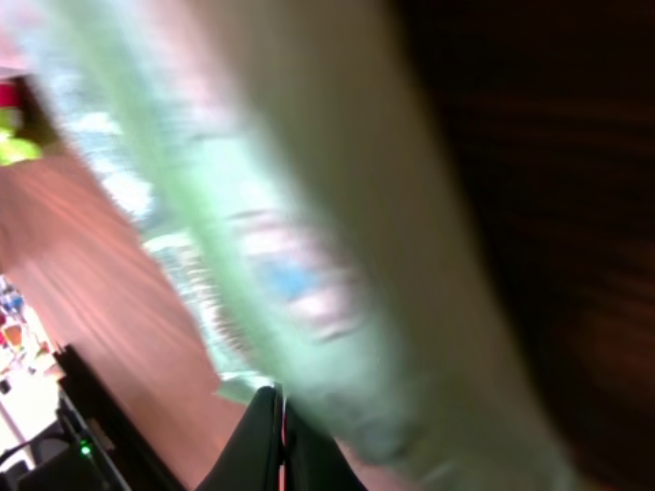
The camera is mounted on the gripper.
**Question:** Ranking the spot at pixel column 123, row 220 and the spot at pixel column 284, row 442 by distance from the camera, which comes out farther?
**Answer:** The spot at pixel column 123, row 220.

**Question:** Ranking the spot at pixel column 37, row 427 and the spot at pixel column 64, row 302 by distance from the camera, which comes out farther?
**Answer:** The spot at pixel column 37, row 427.

**Question:** Ranking the spot at pixel column 126, row 438 and the spot at pixel column 45, row 138 by distance from the camera, which comes out farther?
**Answer:** The spot at pixel column 126, row 438.

**Question:** Range to the spot at pixel column 164, row 300? No need to be exact.
**Answer:** 15 cm.

